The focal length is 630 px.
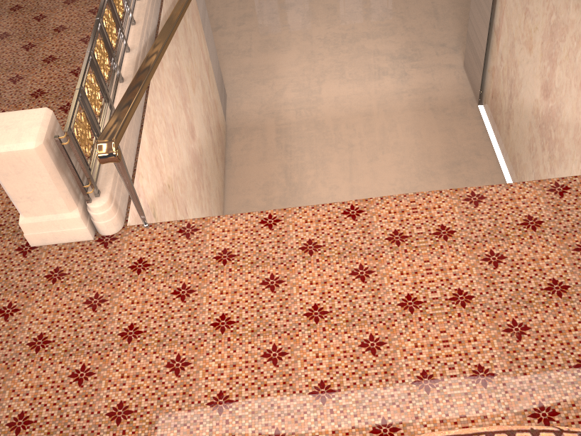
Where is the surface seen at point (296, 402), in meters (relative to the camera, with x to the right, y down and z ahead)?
(0.03, 1.00, 3.31)

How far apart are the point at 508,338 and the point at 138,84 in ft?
10.1

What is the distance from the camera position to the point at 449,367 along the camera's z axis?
3.35m

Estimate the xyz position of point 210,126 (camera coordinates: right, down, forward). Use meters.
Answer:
(-1.06, -1.21, 8.62)

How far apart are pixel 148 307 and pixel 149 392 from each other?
62 cm

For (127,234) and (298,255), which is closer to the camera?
(298,255)

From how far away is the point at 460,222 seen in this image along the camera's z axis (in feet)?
13.5

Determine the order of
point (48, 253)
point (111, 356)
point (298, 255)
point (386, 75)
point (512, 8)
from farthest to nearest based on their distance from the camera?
1. point (386, 75)
2. point (512, 8)
3. point (48, 253)
4. point (298, 255)
5. point (111, 356)

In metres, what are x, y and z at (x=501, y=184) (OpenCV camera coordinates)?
(1.45, -0.22, 4.30)

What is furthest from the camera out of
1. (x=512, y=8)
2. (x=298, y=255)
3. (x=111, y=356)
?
(x=512, y=8)

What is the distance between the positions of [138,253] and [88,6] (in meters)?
3.63

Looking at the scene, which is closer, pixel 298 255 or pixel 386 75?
pixel 298 255

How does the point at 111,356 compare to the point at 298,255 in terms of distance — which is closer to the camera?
the point at 111,356

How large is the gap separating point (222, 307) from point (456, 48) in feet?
27.9

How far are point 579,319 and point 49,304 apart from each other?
324cm

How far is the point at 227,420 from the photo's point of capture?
3.29 m

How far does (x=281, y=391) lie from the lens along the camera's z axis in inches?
133

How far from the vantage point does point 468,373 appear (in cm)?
332

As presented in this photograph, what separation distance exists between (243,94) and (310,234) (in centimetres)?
693

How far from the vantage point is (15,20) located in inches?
266

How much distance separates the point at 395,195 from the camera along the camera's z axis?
14.3ft

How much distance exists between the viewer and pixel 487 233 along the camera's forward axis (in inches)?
158

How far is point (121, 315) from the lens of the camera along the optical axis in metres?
3.89
